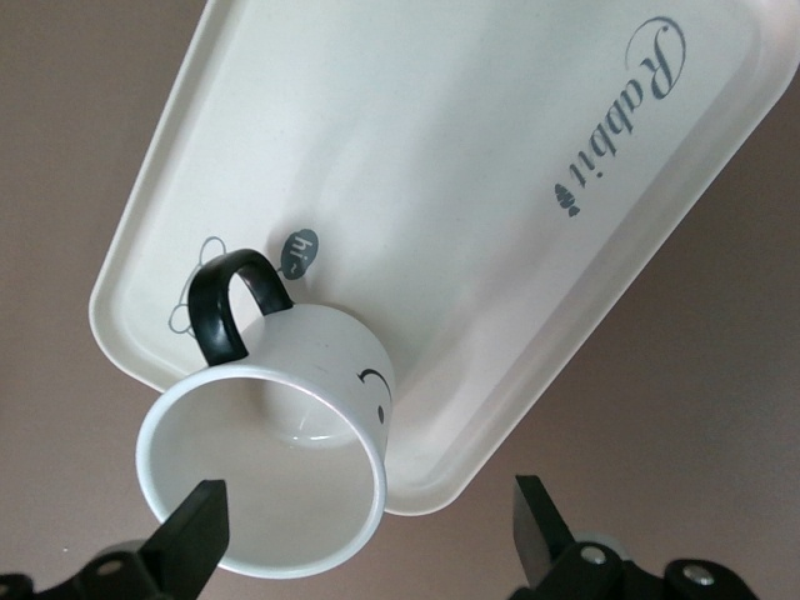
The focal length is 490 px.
Query: Of the statements the cup near (x=284, y=418) is nearer or the black handle near (x=218, y=336) is nearer, regarding closeness to the lens, which one is an error?
(A) the cup is nearer (B) the black handle is nearer
Result: (A)
Query: Shifting the gripper to the camera's left: is that moving closer to the cup near (x=284, y=418)?
(A) yes (B) no
Result: (A)
Query: Suppose a sheet of paper hides the photo's left half. Would most of the black handle near (x=218, y=336) be hidden?
(A) no (B) yes
Result: (B)
